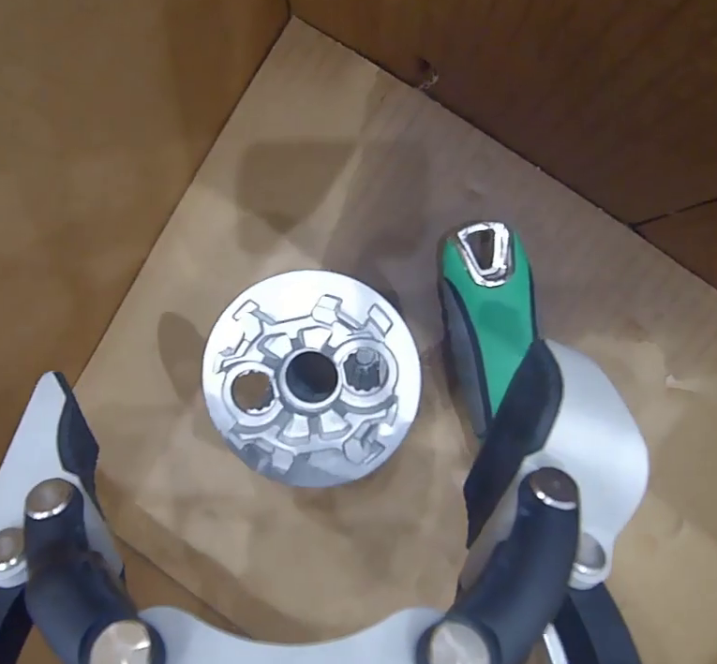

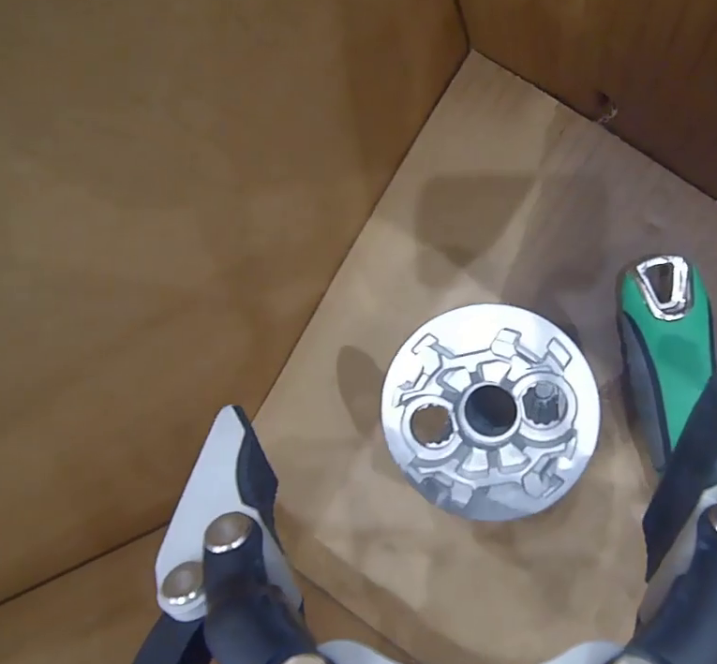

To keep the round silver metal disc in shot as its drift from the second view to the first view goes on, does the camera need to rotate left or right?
left
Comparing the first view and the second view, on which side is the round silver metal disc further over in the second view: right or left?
right
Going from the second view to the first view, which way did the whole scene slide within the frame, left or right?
left
